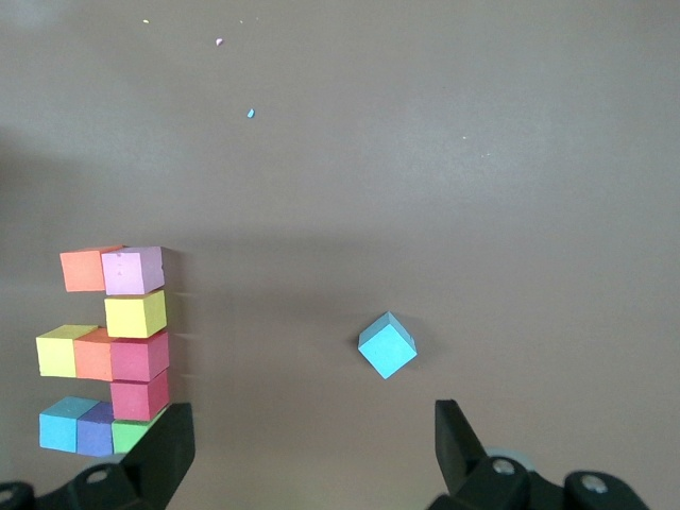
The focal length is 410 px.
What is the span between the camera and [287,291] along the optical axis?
0.633 m

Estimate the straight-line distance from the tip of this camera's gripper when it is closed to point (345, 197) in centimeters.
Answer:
46.1

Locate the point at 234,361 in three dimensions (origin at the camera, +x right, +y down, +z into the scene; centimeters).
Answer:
(-17.4, 16.9, 66.0)

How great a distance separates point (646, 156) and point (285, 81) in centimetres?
50.8

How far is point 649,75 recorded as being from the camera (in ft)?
1.758

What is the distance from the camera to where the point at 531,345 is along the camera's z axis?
0.606 m

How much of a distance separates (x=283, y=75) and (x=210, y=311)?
373 millimetres

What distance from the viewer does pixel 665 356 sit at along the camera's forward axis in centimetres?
58.9

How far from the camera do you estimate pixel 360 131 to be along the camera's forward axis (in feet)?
1.918

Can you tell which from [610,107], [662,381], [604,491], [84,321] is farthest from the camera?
[84,321]

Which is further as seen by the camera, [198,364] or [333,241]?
[198,364]

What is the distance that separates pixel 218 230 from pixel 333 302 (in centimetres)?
20.7

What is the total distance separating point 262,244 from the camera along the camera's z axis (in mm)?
625

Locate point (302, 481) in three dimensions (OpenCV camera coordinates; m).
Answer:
(-0.067, 0.375, 0.680)

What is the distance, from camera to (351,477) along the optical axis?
2.197 ft

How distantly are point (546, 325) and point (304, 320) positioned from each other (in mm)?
360

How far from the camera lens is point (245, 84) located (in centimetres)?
59.0

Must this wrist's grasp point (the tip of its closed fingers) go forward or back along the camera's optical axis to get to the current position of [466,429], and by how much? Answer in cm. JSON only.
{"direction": "back", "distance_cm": 3.9}

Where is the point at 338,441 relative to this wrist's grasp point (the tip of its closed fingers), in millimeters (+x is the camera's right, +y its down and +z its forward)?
(4, 239, 499)

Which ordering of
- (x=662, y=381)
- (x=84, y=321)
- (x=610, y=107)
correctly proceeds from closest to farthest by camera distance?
(x=610, y=107)
(x=662, y=381)
(x=84, y=321)

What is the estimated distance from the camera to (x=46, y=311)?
26.81 inches

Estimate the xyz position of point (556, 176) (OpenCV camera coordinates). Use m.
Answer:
(0.297, -0.111, 0.567)

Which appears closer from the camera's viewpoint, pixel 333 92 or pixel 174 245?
pixel 333 92

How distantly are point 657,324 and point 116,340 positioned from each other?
797 millimetres

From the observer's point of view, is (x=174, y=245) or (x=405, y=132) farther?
(x=174, y=245)

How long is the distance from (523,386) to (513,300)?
135 mm

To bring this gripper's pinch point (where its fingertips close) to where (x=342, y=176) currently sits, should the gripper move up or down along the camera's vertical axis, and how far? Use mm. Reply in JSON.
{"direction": "up", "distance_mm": 175}
